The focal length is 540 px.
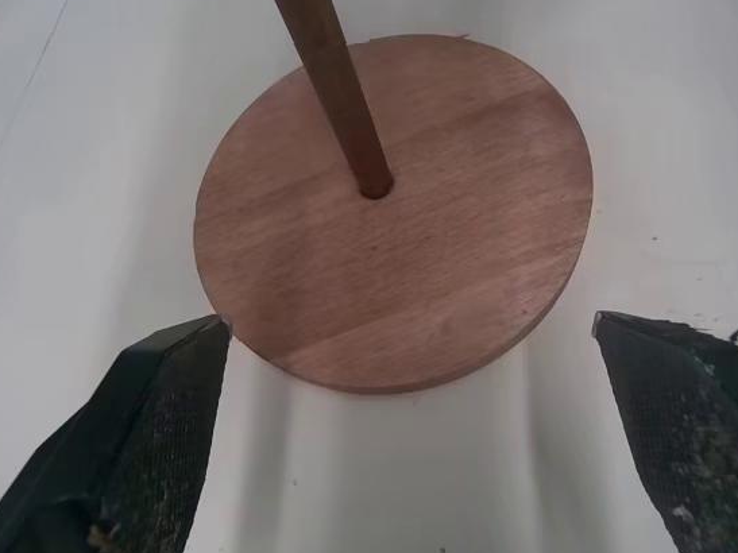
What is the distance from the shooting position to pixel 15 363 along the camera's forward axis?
0.212 meters

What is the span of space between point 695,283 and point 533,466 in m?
0.073

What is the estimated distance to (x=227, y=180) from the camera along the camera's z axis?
20.6 cm

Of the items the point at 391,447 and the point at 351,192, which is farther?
the point at 351,192

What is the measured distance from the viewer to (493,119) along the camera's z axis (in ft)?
0.611

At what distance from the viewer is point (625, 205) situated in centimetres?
17.2

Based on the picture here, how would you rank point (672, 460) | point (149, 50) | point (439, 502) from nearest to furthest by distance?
1. point (672, 460)
2. point (439, 502)
3. point (149, 50)

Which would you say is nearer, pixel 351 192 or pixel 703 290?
pixel 703 290

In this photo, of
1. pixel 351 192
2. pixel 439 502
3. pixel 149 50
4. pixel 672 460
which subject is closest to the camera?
pixel 672 460

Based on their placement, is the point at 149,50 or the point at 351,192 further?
the point at 149,50

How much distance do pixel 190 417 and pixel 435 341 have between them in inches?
3.65

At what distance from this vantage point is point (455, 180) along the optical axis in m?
0.180

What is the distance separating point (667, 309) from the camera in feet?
0.512

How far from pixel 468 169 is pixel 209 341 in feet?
0.387

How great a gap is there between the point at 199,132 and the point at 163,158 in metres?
0.019

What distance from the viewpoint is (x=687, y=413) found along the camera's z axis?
7.4 cm

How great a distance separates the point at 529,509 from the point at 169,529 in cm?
10.5

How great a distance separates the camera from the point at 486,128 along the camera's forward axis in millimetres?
185

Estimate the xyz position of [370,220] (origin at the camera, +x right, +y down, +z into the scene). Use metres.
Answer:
(0.000, -0.019, 0.183)

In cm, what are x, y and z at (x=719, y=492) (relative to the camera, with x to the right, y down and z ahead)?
(4.5, 2.8, 6.7)

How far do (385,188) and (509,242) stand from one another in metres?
0.045

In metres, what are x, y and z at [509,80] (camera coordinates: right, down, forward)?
(0.050, -0.071, 0.191)

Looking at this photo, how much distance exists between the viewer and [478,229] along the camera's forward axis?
17.1 centimetres
